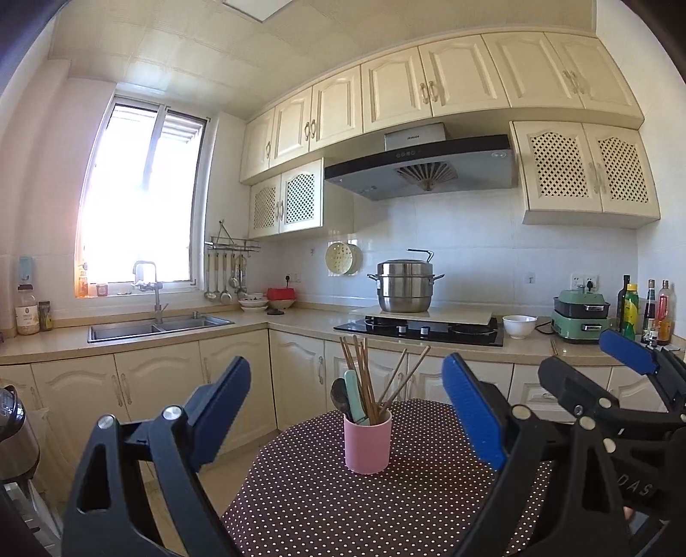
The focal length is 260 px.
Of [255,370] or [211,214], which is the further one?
[211,214]

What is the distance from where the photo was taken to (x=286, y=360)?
53.63 inches

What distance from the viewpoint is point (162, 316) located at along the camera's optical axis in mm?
1351

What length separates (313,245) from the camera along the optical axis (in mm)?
1979

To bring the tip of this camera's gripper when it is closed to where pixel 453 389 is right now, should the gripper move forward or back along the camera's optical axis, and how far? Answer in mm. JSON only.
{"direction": "back", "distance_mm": 31}

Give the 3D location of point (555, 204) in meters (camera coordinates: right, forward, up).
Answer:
(0.885, 0.808, 0.347)

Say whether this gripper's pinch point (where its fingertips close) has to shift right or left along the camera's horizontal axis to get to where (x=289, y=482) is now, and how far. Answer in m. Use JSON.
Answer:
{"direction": "left", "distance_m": 0.094}

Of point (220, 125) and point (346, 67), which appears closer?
point (346, 67)

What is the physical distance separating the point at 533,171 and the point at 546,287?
61.0 cm

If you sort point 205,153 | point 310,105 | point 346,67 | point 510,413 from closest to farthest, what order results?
point 510,413, point 346,67, point 310,105, point 205,153

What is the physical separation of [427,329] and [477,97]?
42.11 inches

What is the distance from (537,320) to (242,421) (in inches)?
66.35

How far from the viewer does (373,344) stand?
105.3 cm

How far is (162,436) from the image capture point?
0.197ft

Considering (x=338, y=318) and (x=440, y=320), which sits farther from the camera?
(x=338, y=318)

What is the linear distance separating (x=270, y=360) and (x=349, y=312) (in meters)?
0.607

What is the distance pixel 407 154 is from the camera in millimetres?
1002

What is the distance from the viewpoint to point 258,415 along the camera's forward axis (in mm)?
1345

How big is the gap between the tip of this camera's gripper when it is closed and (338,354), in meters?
1.066

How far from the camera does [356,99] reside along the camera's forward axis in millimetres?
1201

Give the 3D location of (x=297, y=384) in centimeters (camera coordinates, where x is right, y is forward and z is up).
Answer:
(-25.7, 133.1, -52.6)

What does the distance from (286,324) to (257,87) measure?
5.377 feet

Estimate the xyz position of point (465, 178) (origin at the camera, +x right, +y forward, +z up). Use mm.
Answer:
(618, 1173, 552)

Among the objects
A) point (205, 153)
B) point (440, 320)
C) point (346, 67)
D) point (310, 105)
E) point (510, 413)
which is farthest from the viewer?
point (205, 153)

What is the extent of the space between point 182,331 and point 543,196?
68.62 inches

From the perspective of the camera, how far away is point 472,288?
1336mm

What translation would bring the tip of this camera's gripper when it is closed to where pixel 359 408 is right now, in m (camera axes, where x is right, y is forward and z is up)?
(0.025, 0.292, -0.176)
